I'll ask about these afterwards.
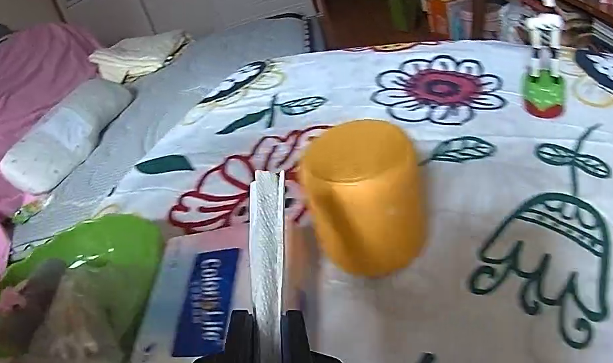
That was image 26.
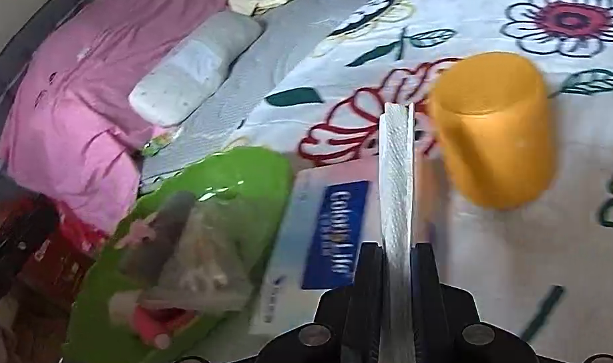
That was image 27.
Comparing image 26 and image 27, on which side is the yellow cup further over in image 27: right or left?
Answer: Right
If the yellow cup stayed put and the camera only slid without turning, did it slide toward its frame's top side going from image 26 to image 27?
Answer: No
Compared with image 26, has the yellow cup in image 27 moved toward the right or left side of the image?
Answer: Right
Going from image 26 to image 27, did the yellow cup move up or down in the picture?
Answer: Up
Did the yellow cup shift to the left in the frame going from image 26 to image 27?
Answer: No
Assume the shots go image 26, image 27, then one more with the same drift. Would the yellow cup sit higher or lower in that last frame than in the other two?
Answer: Higher
